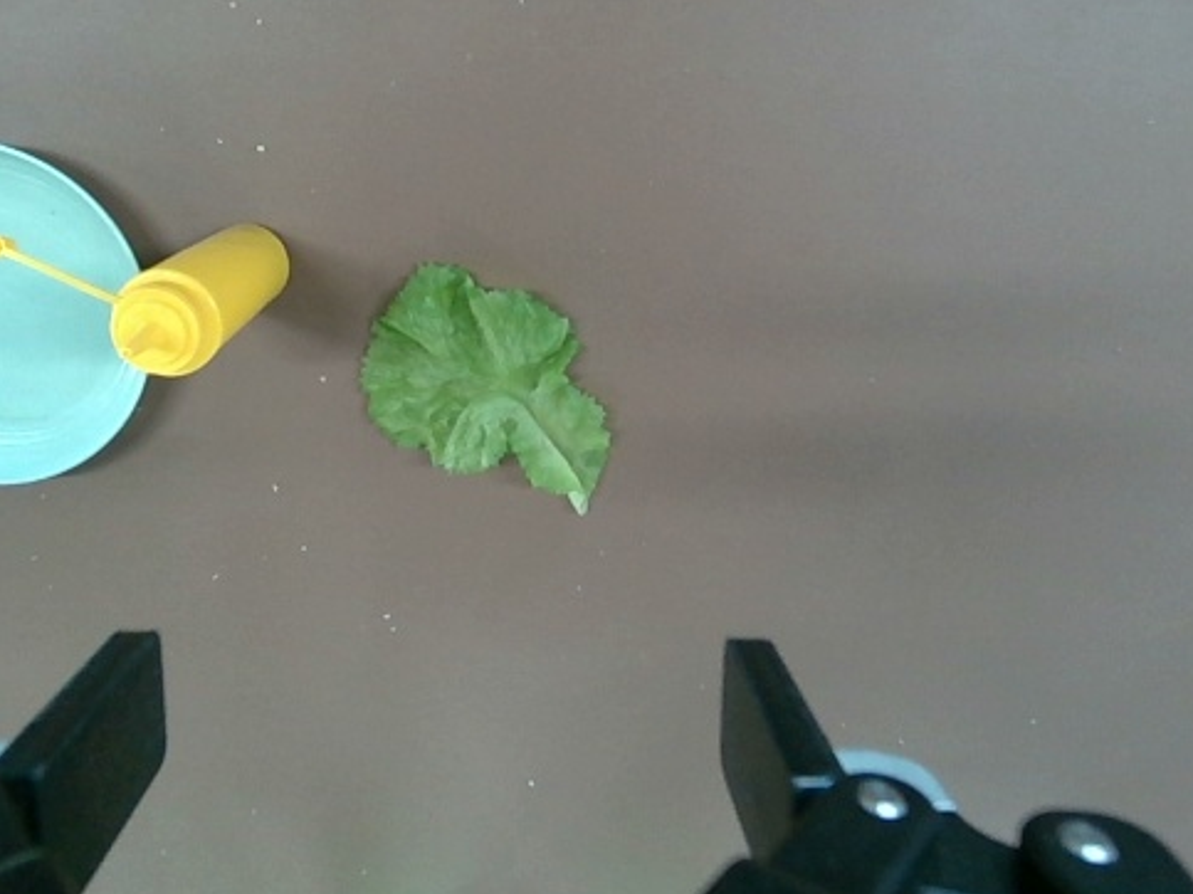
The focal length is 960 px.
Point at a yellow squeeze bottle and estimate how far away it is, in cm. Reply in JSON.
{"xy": [176, 309], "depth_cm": 39.7}
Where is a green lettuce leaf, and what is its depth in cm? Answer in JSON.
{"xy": [468, 384], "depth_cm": 55.0}
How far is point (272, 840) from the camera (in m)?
0.635
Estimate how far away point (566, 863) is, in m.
0.636
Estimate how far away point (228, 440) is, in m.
0.570
